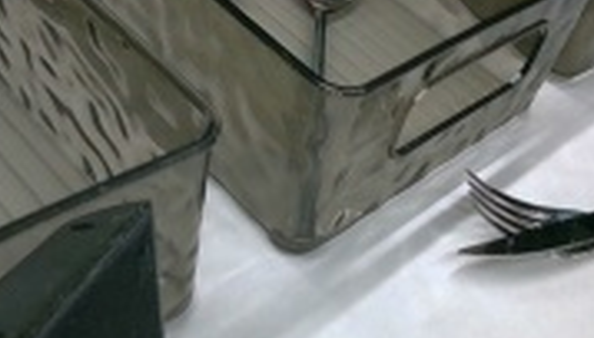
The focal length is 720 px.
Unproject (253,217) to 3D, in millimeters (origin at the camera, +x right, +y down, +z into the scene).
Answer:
(-14, 17, 251)

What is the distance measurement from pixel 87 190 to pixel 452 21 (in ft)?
0.766

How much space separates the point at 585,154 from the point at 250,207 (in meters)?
0.156

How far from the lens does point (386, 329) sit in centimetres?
23.2

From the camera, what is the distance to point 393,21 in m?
0.350

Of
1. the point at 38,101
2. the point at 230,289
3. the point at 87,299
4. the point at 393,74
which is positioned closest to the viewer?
the point at 87,299

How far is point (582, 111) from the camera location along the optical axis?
330mm

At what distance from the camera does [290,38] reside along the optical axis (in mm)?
327

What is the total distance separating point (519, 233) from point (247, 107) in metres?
0.113

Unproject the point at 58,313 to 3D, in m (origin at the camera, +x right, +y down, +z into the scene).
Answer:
(-0.023, 0.014, 0.074)

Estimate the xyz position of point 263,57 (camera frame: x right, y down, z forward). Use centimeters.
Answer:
(-0.9, -3.1, 20.4)

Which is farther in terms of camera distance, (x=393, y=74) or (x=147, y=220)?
(x=393, y=74)

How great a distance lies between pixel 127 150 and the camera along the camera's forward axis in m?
0.221

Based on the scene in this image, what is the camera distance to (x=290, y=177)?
0.731 ft

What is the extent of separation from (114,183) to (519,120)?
0.701ft

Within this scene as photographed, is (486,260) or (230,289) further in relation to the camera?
(486,260)

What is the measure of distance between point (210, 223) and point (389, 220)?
65 millimetres

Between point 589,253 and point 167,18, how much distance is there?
17.6 cm

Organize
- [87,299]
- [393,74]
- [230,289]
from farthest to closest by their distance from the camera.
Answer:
[230,289]
[393,74]
[87,299]

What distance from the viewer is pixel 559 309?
24.8 centimetres

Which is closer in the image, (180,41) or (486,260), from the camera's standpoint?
(180,41)

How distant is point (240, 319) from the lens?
8.95 inches

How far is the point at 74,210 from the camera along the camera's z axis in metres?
0.145
